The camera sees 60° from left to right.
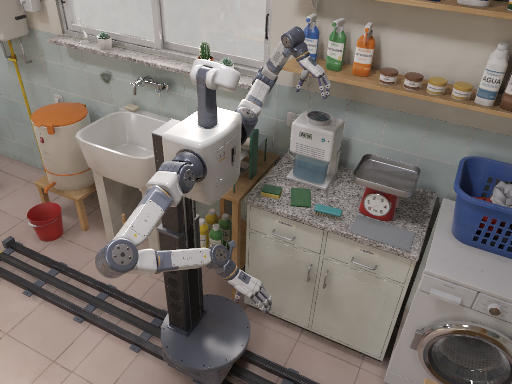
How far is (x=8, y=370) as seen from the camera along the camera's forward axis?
7.608ft

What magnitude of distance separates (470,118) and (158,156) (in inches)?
55.28

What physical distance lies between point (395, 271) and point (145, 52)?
6.220ft

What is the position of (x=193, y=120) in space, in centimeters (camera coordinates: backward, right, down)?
(-158.0, -22.3, -25.5)

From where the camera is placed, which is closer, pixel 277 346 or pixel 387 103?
pixel 387 103

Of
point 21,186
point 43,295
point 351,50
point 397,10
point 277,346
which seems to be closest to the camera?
point 397,10

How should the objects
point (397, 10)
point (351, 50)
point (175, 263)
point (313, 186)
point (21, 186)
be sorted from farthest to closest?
point (21, 186) > point (313, 186) > point (351, 50) > point (397, 10) > point (175, 263)

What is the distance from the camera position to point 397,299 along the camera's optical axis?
208.2cm

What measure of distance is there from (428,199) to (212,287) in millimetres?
1414

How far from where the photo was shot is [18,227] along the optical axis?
323.0 centimetres

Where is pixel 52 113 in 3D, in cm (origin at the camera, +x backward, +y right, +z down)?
(-291.0, -133.4, -51.5)

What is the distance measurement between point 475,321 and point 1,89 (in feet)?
11.945

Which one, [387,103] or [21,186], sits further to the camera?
[21,186]

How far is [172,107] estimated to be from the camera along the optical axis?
2.803 meters

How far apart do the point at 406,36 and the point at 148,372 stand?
2085 mm

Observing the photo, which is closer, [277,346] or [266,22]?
[266,22]

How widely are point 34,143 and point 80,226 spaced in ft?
3.173

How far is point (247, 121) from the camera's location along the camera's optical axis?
1.716m

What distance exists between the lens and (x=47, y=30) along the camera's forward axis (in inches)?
116.51

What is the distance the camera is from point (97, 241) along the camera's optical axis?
123.59 inches

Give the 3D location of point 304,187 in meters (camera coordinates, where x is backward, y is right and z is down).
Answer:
(-2.267, 0.248, -0.023)

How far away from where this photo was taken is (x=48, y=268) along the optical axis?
9.558 feet

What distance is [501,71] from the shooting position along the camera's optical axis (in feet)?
5.603
